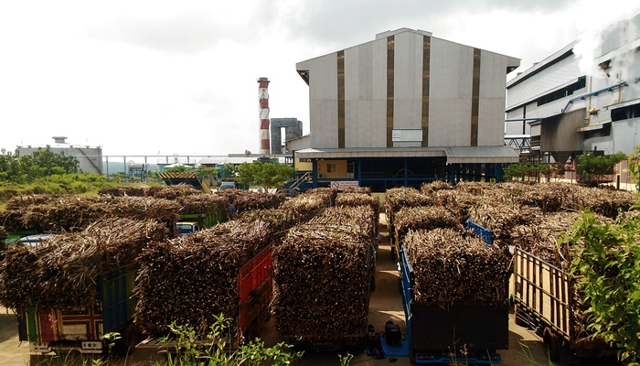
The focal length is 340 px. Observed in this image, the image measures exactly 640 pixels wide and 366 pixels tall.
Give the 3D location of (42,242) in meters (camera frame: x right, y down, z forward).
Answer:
(-6.86, 1.46, 8.48)

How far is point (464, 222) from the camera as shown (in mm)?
15219

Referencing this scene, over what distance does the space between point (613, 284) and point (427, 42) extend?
3571 cm

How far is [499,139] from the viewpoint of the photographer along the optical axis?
120ft

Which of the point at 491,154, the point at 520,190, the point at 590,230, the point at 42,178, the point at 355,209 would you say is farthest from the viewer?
the point at 42,178

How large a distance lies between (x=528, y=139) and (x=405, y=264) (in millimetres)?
72773

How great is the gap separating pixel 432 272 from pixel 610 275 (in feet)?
9.43

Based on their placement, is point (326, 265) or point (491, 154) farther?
point (491, 154)

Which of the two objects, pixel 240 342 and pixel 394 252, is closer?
pixel 240 342

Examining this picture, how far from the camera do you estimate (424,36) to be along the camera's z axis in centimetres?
3569

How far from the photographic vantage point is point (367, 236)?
9680 millimetres

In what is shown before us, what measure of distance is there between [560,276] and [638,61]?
5319 centimetres

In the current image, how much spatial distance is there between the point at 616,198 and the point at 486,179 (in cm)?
2718

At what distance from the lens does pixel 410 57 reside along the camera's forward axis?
35.9 meters

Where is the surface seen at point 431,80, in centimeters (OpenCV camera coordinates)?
(1172, -1085, 3619)

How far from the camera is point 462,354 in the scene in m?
7.25

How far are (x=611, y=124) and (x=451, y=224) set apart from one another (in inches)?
2061

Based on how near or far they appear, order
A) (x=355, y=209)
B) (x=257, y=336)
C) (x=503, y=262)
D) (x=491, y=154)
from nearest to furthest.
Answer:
(x=503, y=262), (x=257, y=336), (x=355, y=209), (x=491, y=154)

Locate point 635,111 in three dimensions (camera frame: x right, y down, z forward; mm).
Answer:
(40808, -9272, 44312)

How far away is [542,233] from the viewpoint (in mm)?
8906

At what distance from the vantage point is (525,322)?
9.26 m

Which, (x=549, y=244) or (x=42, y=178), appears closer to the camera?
(x=549, y=244)

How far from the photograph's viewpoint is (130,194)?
29031 mm
